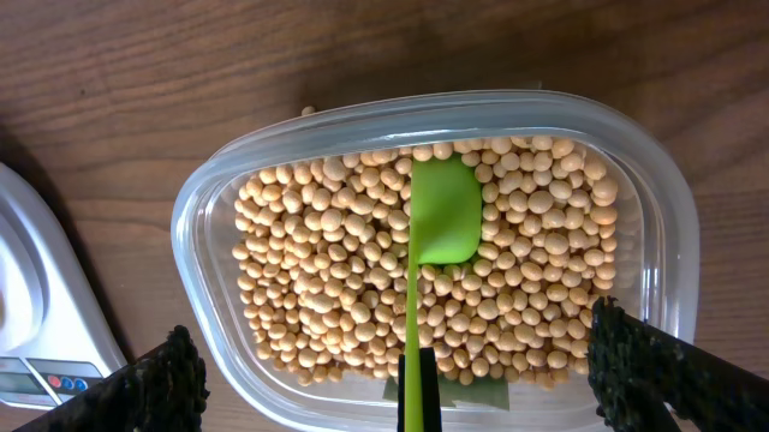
(1) Must the jaws be moved left so they line up with the green spoon at (447, 204)? Yes or no?
Solution: no
(2) Must the jaws be moved left so they line up with the scale at (60, 352)? Yes or no?
Solution: yes
(3) How far does the arm still need to advance before the fingertips are even with the green spoon at (447, 204)? No need to be exact.
Solution: around 2 in
(4) How far is the scale at (60, 352) in front of your fingers, counting only the direction they point? No need to be exact.
Solution: around 5 in
